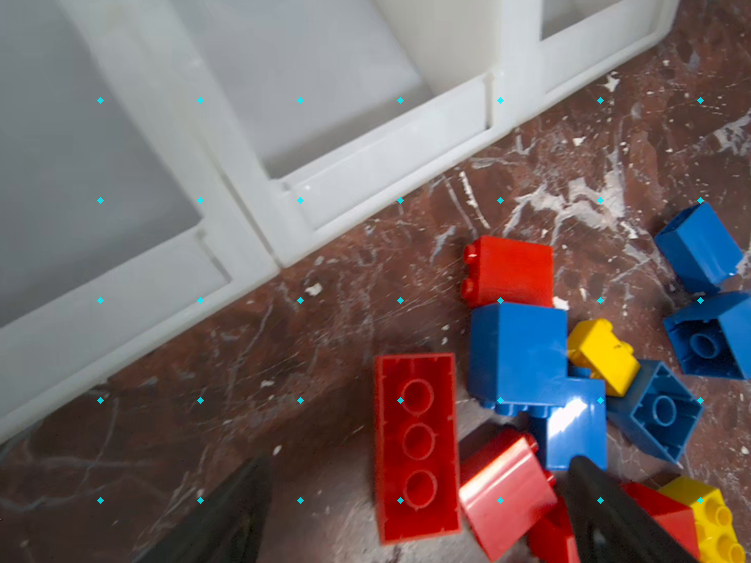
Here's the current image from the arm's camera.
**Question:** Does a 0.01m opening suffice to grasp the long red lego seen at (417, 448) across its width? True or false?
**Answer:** false

